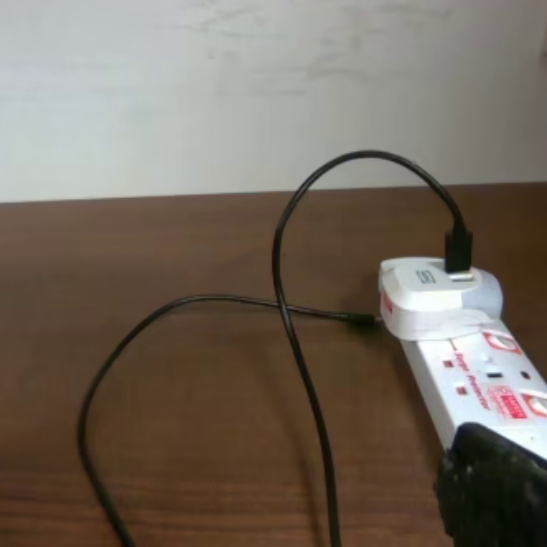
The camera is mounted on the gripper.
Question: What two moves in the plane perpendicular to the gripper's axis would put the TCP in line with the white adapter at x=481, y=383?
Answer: right by 16.1 cm; down by 12.3 cm

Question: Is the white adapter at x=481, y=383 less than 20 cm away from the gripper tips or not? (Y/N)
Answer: N

